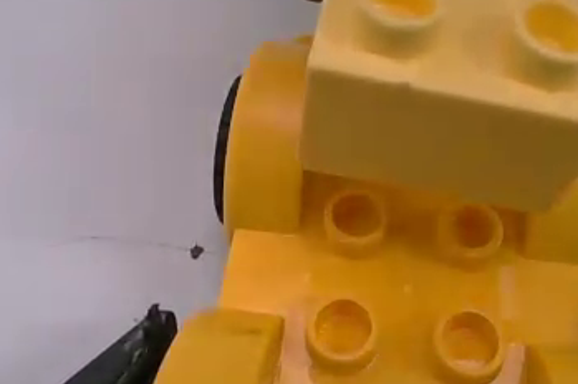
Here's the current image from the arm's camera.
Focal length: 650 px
Measured from the camera, the pale-yellow studded plastic block at pixel (456, 126) is 0.07 m away.
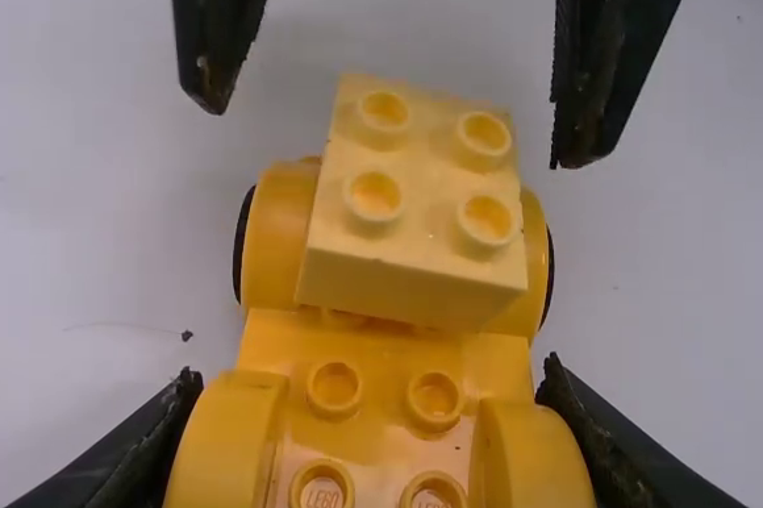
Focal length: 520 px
Measured from the camera, the pale yellow block at pixel (411, 211) is 0.08 m away.
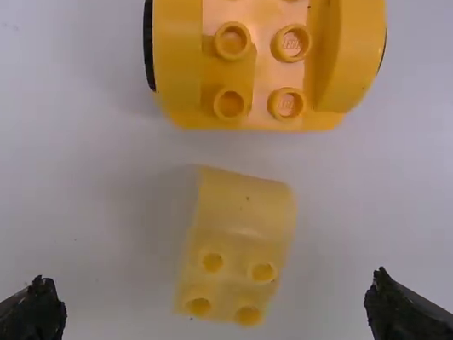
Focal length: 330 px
Measured from the camera, the yellow block at pixel (237, 244) is 0.10 m away.
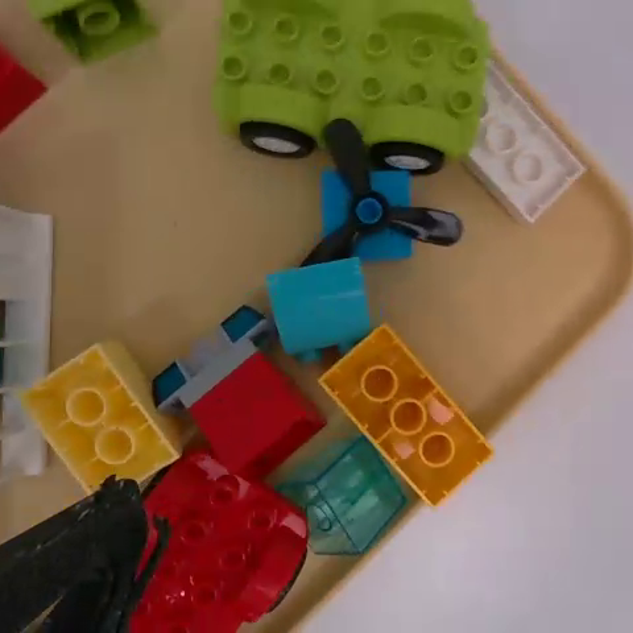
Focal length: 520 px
Measured from the camera, the black propeller at pixel (368, 210) is 0.18 m away.
